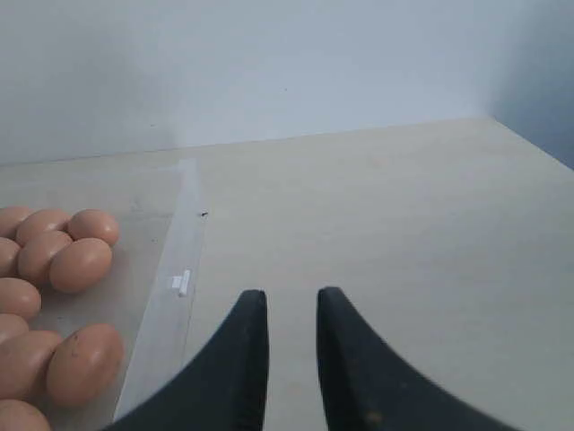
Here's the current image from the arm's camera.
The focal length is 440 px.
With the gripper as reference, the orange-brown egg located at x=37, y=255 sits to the left.
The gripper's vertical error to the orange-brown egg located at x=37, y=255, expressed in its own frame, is 12 centimeters down.
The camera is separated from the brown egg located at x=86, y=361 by 29 centimeters.
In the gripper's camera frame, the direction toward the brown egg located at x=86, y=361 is down.
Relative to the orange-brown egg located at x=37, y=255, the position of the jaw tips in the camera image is lower.
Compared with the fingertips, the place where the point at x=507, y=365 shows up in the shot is lower.
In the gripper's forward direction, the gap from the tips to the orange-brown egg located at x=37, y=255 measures 27 centimeters.
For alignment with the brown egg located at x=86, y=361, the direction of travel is left.
